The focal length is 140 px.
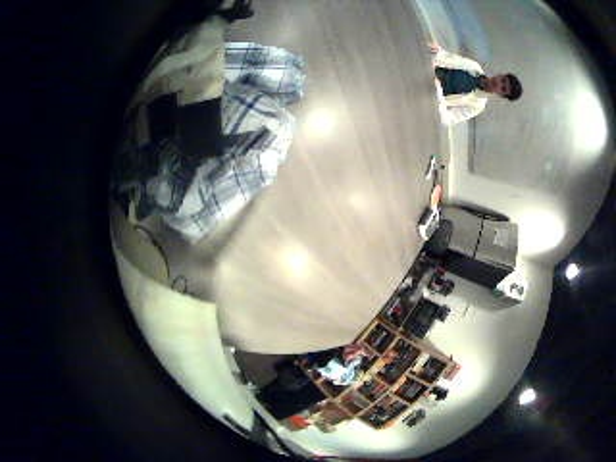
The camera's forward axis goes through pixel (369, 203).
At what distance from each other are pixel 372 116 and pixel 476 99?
97.5 cm

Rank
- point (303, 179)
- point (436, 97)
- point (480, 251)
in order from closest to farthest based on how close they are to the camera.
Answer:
point (303, 179)
point (436, 97)
point (480, 251)

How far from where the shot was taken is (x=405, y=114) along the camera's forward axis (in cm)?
41.7

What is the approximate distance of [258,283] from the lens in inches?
8.07

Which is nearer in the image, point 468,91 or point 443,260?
point 468,91

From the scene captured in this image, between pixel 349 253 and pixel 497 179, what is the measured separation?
2.041m

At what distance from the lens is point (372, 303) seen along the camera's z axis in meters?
0.564

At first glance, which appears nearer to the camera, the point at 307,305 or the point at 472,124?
the point at 307,305

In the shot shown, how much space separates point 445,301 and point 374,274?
83.35 inches

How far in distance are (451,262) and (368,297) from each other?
6.156ft

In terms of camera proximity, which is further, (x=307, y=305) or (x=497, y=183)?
(x=497, y=183)

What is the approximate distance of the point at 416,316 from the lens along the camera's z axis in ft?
5.311

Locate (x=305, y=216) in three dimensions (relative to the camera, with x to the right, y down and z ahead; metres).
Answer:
(-0.121, 0.025, 0.257)

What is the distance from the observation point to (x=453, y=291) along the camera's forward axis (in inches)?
72.55

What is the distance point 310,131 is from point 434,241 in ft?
5.430

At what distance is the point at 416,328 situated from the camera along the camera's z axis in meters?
1.496

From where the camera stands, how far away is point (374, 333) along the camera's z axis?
1.624m

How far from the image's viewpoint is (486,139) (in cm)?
127.2

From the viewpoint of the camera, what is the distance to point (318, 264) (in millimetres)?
305

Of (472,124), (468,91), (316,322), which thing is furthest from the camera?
(472,124)

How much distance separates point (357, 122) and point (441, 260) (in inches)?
90.19

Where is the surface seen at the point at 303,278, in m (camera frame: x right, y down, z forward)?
(-0.146, 0.165, 0.280)

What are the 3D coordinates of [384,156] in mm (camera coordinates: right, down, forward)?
(40, -129, 387)
